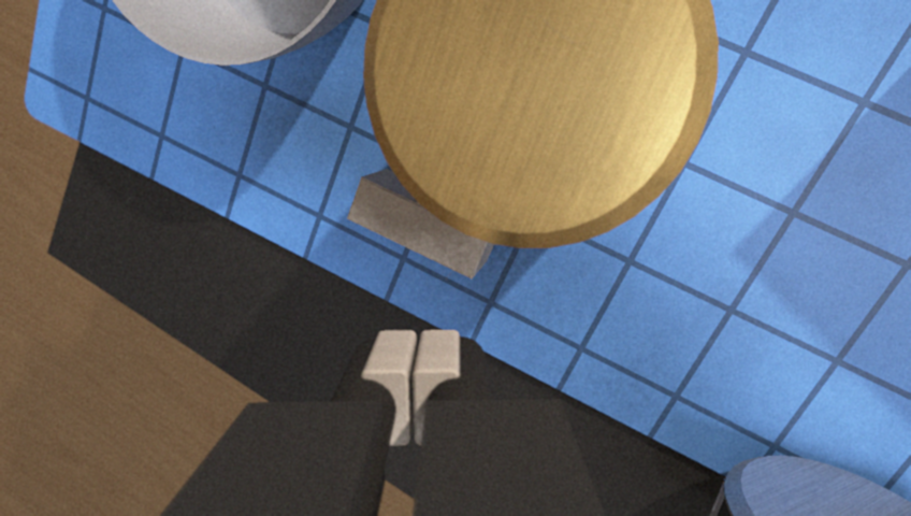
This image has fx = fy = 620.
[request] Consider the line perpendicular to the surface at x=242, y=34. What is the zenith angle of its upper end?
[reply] 71°
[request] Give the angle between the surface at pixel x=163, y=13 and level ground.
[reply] 77°
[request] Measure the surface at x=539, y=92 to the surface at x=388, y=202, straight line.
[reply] 12.2 cm
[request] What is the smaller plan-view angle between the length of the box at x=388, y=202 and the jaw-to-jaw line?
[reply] 23°
